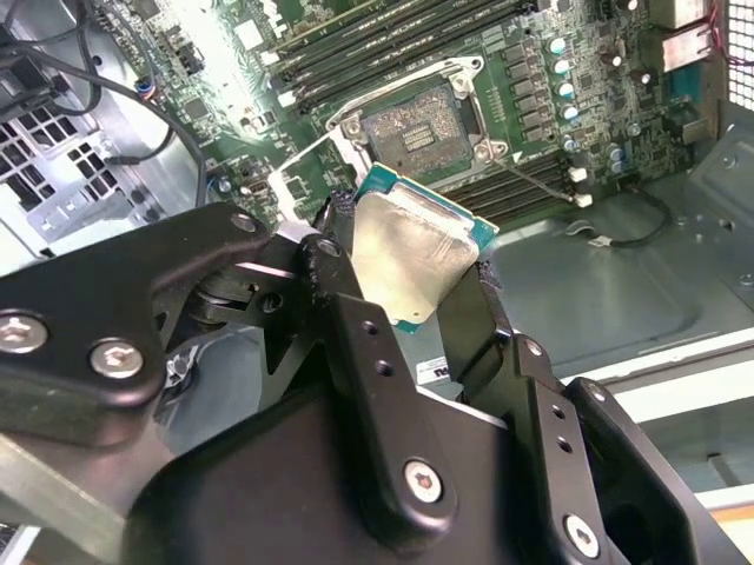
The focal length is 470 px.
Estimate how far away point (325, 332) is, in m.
0.087
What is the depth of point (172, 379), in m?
0.321
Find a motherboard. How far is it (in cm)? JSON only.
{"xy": [490, 100], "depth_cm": 28.6}
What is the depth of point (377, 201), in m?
0.137
